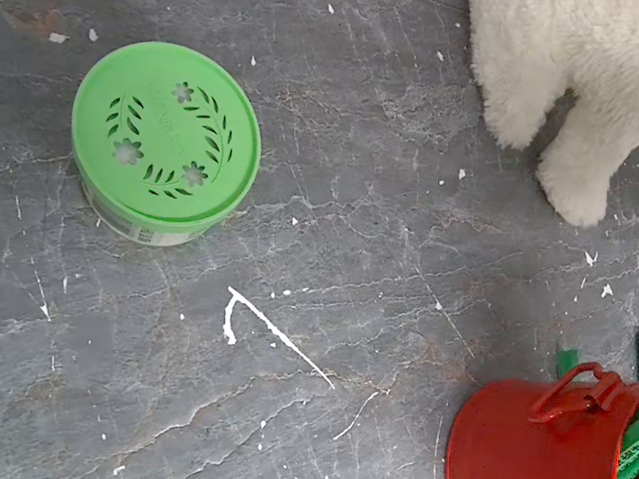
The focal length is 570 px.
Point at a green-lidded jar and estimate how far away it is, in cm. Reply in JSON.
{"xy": [164, 137], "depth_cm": 21.6}
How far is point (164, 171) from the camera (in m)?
0.214
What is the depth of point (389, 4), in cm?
33.4
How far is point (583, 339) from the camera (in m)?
0.373
